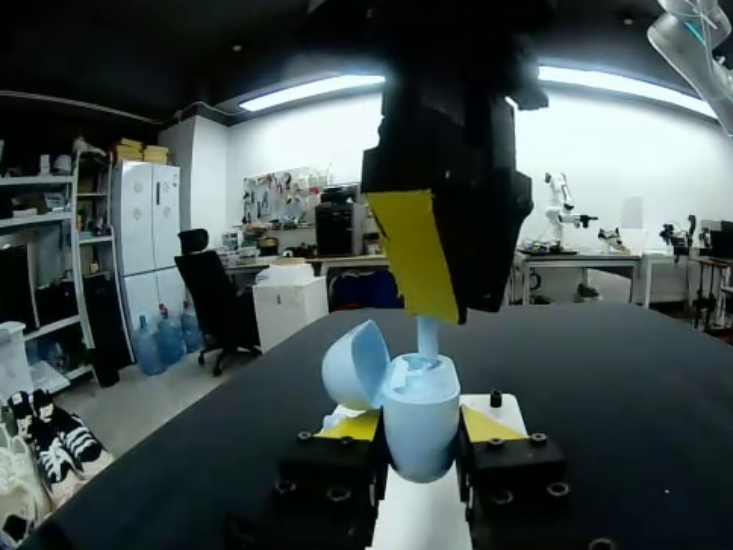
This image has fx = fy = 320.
> Report the point-to-point distance between the spot at pixel x=674, y=290 and the light blue earbud case at x=420, y=420. Don't guess: give NOT_FOUND if it isn't shown.
Approx. 13.3 feet.
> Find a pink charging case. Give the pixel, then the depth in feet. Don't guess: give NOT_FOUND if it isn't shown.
NOT_FOUND
